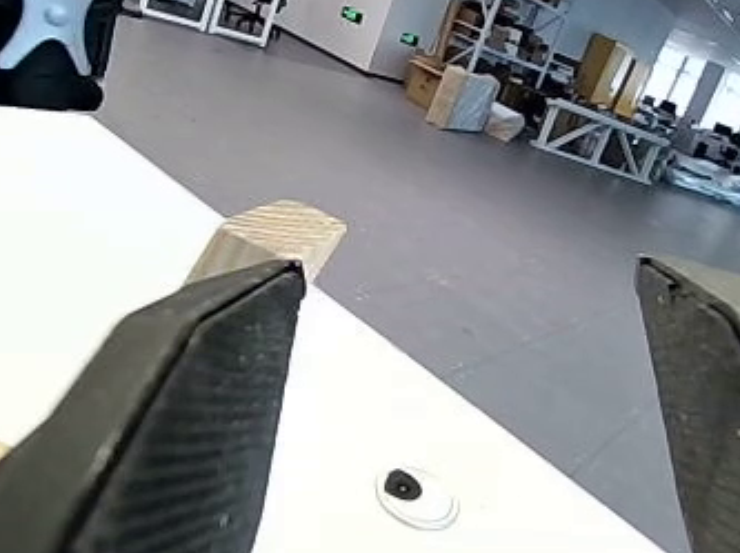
> Can you tell me which is farther away, point (723, 303) or point (374, 416)? Reply in plain English.
My answer is point (374, 416).
> Estimate the camera's range to point (256, 478). [cm] Reply in plain English.
It's about 8.8 cm away.
> Which is the more distant of point (23, 125) and point (703, 287)? Reply in plain English.
That's point (23, 125).
> From the camera, how far is point (127, 198)? [cm] Reply in plain English.
Close to 73.9 cm.
> Along the viewing direction, how far away is point (247, 449)? [cm] Reply in plain English.
8.3 cm, roughly.
